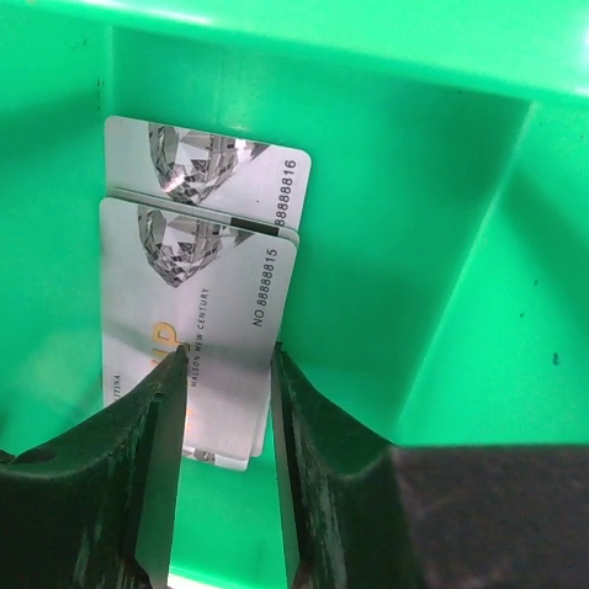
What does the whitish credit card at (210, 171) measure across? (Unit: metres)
approximately 0.019 m

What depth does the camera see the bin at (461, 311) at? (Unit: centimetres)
approximately 12.5 cm

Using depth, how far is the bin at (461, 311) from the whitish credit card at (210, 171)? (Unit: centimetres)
approximately 7.4 cm

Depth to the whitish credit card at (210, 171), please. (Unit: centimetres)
approximately 12.1 cm

